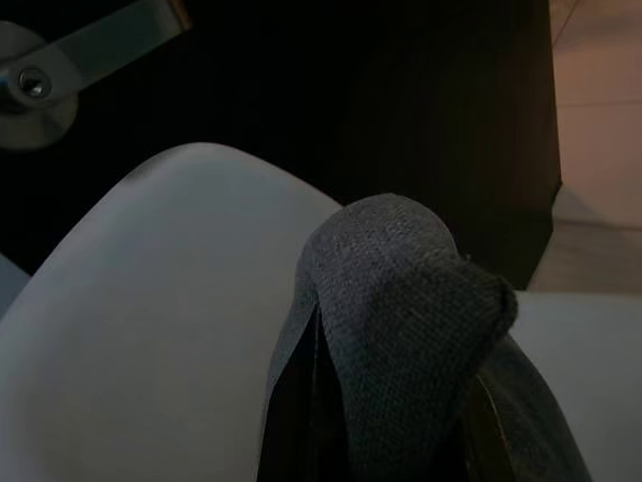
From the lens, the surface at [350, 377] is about 0.064 metres away.
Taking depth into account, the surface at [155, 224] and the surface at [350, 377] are 0.280 metres apart.
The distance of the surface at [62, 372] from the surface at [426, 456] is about 0.256 metres.
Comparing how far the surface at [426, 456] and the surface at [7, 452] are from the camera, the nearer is the surface at [426, 456].
